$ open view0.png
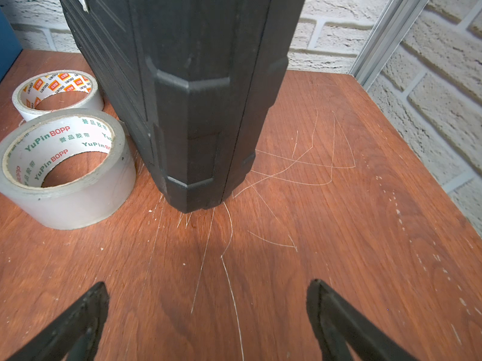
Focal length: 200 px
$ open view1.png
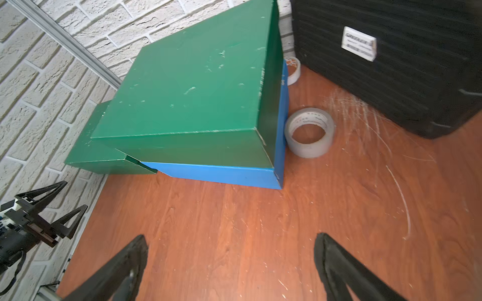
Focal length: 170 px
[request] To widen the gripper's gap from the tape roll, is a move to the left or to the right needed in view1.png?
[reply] left
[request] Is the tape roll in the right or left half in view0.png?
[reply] left
